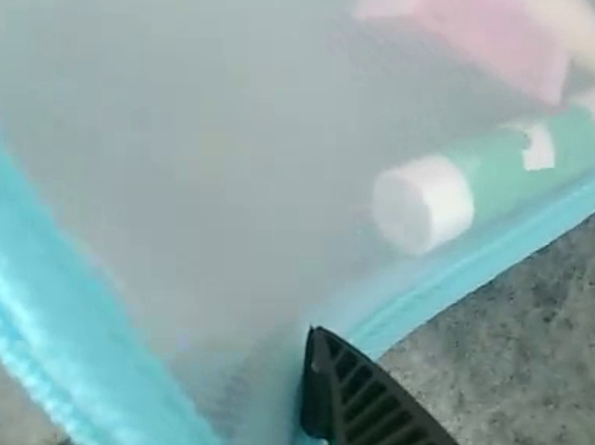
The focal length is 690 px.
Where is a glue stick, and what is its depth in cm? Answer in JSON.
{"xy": [507, 162], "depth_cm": 17.6}
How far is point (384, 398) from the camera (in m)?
0.10
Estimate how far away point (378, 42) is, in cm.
17.4
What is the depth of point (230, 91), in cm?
16.6
